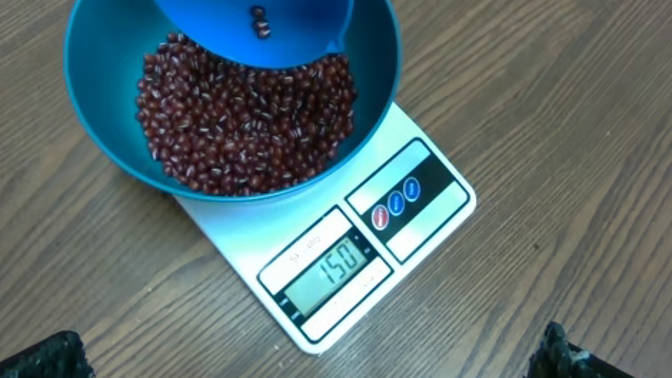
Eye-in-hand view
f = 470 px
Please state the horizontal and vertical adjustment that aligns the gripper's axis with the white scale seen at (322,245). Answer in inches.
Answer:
right: 0.1 inches, down: 3.3 inches
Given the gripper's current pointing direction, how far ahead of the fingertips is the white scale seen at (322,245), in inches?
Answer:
6.9 inches
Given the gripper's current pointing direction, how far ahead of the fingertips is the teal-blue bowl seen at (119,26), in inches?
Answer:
8.1 inches
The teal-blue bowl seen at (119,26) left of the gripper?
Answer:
yep
